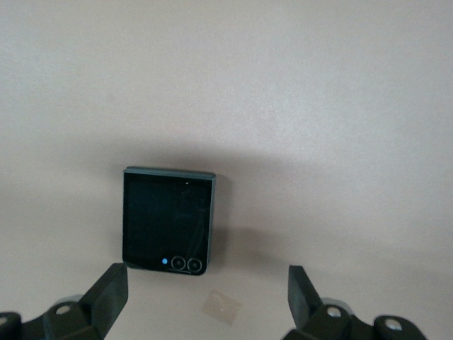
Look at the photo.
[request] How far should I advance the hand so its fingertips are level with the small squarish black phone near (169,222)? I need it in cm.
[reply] Around 5.8 centimetres forward.
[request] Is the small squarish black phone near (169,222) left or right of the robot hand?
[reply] Looks like left.
